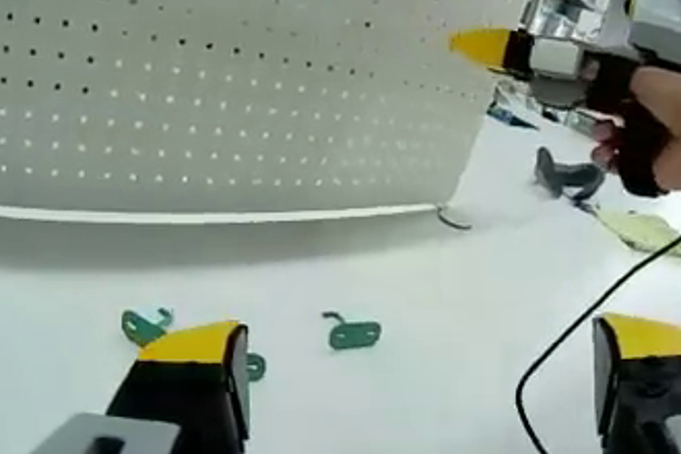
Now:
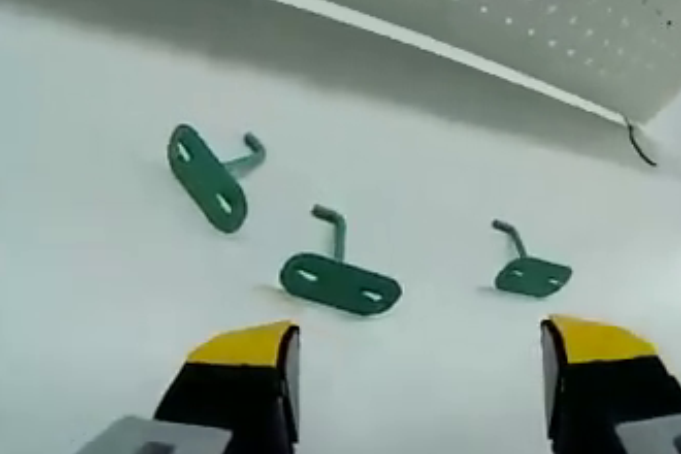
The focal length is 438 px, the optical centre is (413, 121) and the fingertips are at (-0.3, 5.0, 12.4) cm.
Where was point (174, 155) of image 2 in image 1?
[126, 328]
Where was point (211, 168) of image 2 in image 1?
[150, 329]
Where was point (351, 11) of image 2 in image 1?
[201, 214]
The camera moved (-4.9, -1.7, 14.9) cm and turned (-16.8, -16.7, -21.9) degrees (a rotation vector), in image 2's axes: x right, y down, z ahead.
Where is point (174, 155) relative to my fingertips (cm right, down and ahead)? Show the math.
Match in image 1: (126, 328)
Lens distortion: too large to triangulate
Estimated depth ~ 14.9 cm
Right of the camera ~ -9.1 cm
Down from the camera ~ 1.3 cm
From the fingertips = (right, down, depth) - fingertips = (-9.1, 1.3, 14.9) - (-0.3, 5.0, 12.4) = (-8.8, -3.7, 2.5) cm
Between the fingers? no
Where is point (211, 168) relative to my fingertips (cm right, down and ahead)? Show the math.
Match in image 1: (150, 329)
Lens distortion: too large to triangulate
Estimated depth ~ 14.4 cm
Right of the camera ~ -7.2 cm
Down from the camera ~ 1.7 cm
From the fingertips = (right, down, depth) - fingertips = (-7.2, 1.7, 14.4) - (-0.3, 5.0, 12.4) = (-6.9, -3.3, 2.0) cm
Between the fingers? no
